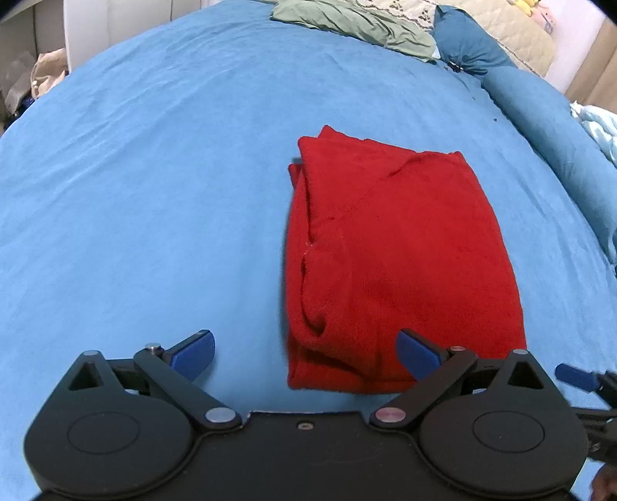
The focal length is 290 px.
Point to a dark blue cushion, then give the depth in centimeters.
Answer:
(466, 49), 85.7 centimeters
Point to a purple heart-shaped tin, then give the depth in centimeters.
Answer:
Not in the image.
